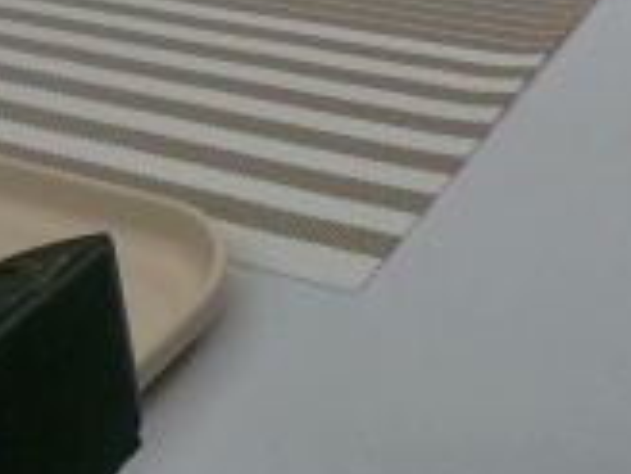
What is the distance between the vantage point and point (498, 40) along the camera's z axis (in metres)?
0.336

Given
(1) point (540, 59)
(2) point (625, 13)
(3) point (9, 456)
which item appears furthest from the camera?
(2) point (625, 13)

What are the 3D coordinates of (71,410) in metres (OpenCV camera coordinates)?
(-0.021, 0.015, 0.079)

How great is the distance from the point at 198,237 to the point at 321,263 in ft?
0.105

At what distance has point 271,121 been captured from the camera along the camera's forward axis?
298 mm

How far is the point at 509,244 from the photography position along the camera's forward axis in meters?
0.223

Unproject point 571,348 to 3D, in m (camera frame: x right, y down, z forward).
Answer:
(0.060, 0.026, 0.187)

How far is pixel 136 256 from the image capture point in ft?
0.771

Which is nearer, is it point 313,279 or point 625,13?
point 313,279

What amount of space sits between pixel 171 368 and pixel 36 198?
82 millimetres

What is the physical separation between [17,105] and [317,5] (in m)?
0.133

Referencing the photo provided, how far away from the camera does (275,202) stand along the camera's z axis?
0.255 metres

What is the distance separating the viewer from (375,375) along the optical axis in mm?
191

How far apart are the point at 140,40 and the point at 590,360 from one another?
0.249 metres

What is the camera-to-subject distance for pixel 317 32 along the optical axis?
35.9cm

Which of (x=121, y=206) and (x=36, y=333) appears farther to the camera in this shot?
(x=121, y=206)

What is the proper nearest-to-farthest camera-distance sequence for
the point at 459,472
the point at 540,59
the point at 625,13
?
the point at 459,472 → the point at 540,59 → the point at 625,13

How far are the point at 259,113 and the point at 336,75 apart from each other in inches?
1.49

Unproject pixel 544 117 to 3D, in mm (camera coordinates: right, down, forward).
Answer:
(79, -41, 281)

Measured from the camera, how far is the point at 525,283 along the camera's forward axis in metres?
0.209

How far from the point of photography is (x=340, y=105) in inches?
11.91

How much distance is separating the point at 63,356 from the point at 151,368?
0.371 feet

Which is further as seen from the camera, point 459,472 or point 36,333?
point 459,472
